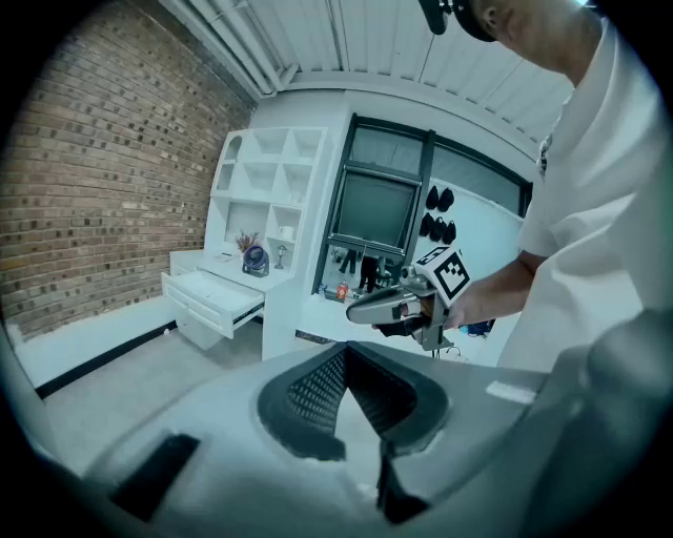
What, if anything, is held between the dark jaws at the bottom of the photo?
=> Nothing is held between the jaws.
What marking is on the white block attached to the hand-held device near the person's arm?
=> It has a black and white square pattern, like a printed marker code.
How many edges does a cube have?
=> Twelve edges
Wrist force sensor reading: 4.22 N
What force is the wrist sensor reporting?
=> The wrist sensor is reporting a force of 4.22 N.
What is the range offset of point column 389, row 158 behind point column 272, row 232?
=> My estimate is 42 centimetres.
Which is nearest the camera out of point column 208, row 193 and point column 401, row 130?
=> Point column 208, row 193, it seems.
Determine the additional camera distance of point column 473, row 272 over point column 432, row 141.
=> Around 24 centimetres, I think.
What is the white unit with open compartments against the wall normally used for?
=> Storing and displaying things
How far back from the lens is the drawer at column 215, row 297?
=> Somewhere near 78 centimetres.
